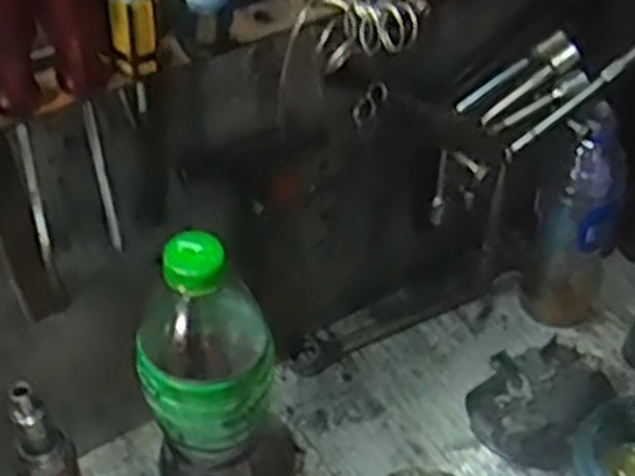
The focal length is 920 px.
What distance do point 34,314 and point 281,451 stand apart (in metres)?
0.240

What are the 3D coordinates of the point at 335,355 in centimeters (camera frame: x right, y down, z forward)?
(1.6, 10.1, 78.1)

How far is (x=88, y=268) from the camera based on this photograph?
573 mm

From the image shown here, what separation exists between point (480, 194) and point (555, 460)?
21.5 centimetres

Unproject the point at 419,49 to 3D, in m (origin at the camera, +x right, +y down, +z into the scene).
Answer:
(0.066, -0.120, 0.598)

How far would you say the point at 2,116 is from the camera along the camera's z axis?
425 mm

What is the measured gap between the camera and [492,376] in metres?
0.738

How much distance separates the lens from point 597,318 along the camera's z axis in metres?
0.830

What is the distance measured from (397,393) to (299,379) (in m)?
0.082

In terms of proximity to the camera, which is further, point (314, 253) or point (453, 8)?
point (314, 253)

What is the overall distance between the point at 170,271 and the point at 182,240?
0.71 inches

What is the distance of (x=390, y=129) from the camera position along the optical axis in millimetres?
614

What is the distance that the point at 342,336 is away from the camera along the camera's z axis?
79.2 cm

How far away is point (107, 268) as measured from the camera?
1.913 feet

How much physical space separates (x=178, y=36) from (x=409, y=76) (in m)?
0.177

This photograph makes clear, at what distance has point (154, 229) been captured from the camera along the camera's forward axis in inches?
22.94

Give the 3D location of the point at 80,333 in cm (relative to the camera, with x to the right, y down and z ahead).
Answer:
(-15.7, 6.4, 61.8)

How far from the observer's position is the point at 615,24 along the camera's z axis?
67.7cm

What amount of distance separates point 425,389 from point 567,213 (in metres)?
0.184
